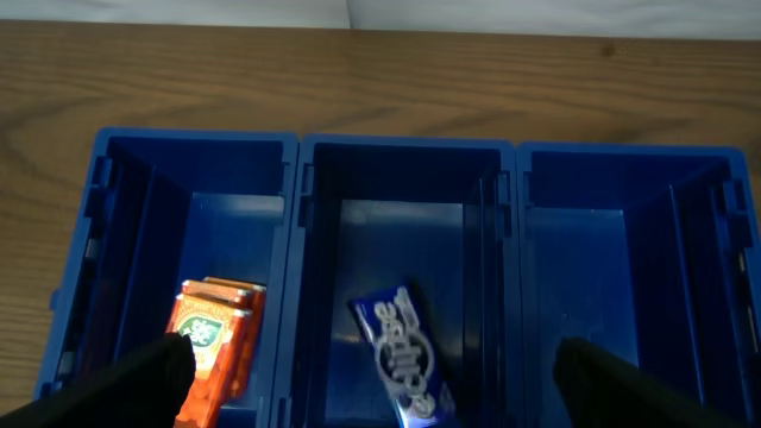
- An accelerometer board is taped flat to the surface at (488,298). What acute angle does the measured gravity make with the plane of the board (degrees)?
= 2
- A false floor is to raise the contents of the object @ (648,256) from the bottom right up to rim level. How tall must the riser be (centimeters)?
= 8
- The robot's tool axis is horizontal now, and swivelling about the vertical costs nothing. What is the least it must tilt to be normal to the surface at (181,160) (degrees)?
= 5
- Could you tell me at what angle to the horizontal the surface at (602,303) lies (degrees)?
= 2
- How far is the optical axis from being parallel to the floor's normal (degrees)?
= 15
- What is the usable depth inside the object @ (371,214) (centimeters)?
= 8
